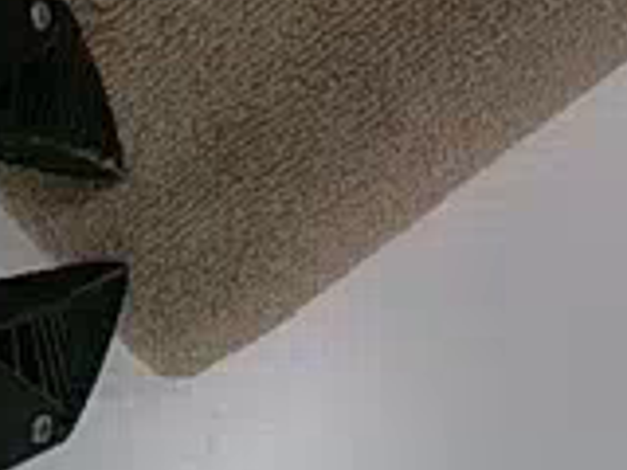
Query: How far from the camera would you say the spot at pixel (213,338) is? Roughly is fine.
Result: Around 224 millimetres.
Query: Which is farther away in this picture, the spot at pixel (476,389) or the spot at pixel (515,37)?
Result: The spot at pixel (476,389).
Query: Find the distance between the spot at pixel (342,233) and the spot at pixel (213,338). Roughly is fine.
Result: Around 43 millimetres.
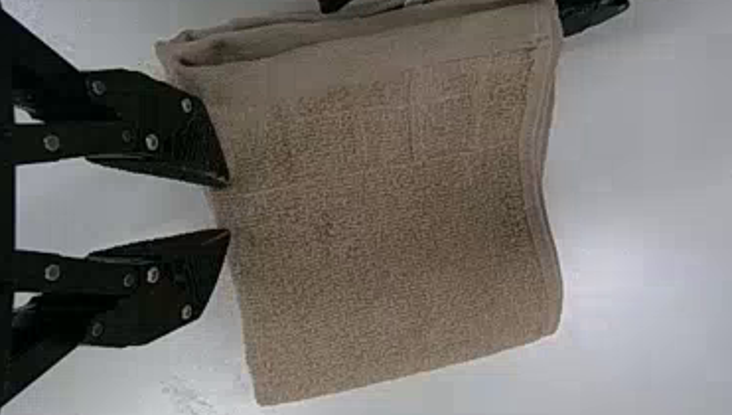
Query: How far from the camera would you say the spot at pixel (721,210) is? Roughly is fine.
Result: Around 303 millimetres.
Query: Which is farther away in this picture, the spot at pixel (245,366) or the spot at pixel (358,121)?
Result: The spot at pixel (245,366).
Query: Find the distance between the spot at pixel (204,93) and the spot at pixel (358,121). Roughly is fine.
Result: Around 71 millimetres.
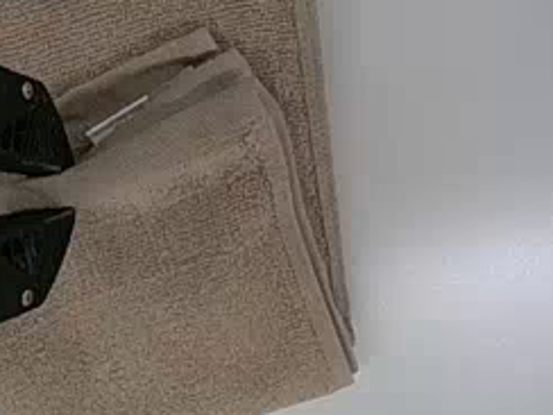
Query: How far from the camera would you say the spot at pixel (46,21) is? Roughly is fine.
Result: Around 189 millimetres.
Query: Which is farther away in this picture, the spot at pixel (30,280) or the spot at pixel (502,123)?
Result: The spot at pixel (502,123).
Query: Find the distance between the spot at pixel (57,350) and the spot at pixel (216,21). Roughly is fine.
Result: Around 165 millimetres.
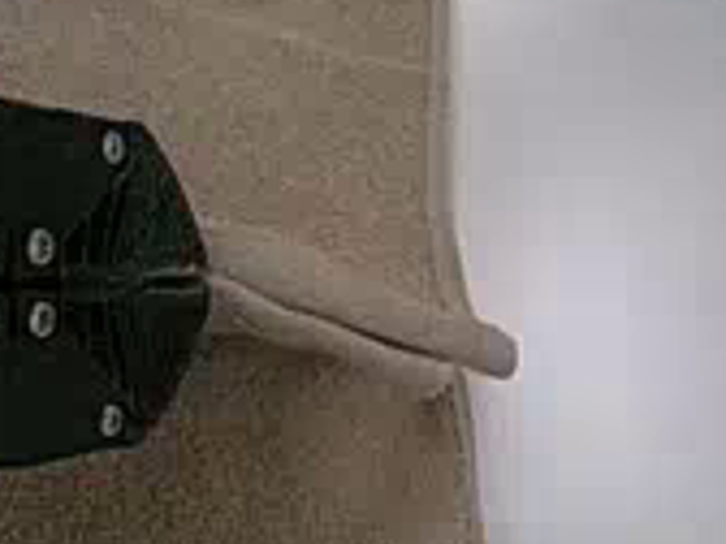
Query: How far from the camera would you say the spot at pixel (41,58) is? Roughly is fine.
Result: Around 330 millimetres.
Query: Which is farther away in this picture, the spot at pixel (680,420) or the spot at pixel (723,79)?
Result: The spot at pixel (723,79).
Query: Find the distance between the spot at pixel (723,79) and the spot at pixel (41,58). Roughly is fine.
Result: Around 369 millimetres.
